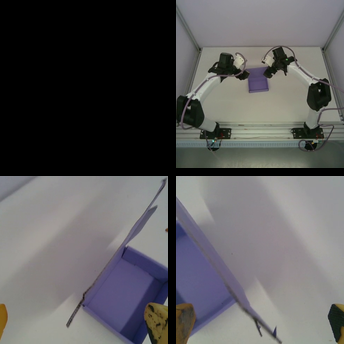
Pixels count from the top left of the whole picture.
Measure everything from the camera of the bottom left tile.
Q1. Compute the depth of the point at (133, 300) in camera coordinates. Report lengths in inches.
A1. 10.9 inches

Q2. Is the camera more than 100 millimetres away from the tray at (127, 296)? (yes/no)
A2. yes

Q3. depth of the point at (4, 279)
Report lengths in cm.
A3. 28.8 centimetres

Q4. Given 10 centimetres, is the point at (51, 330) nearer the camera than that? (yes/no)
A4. no

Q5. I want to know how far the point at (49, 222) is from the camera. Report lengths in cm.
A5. 35.3 centimetres

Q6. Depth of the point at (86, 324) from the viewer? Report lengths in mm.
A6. 258 millimetres

